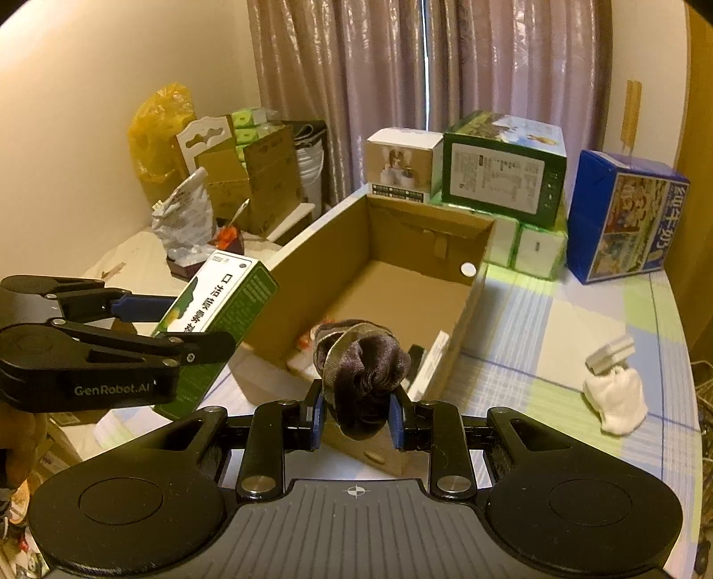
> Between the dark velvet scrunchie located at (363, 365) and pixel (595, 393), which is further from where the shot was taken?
pixel (595, 393)
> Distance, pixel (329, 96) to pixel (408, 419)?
68.6 inches
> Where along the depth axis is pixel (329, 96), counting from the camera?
56.7 inches
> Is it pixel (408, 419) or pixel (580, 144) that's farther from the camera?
pixel (580, 144)
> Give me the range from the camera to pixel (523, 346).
16.7 inches
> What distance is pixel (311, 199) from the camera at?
67.8 inches
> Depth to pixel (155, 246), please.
51.1 inches
